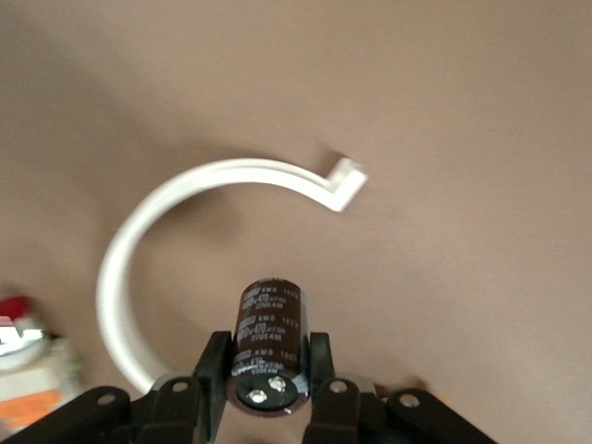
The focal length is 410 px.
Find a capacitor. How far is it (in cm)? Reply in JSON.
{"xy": [266, 384], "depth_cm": 13.3}
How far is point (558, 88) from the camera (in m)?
0.245
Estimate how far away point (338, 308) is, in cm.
26.4
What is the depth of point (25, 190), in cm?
21.2
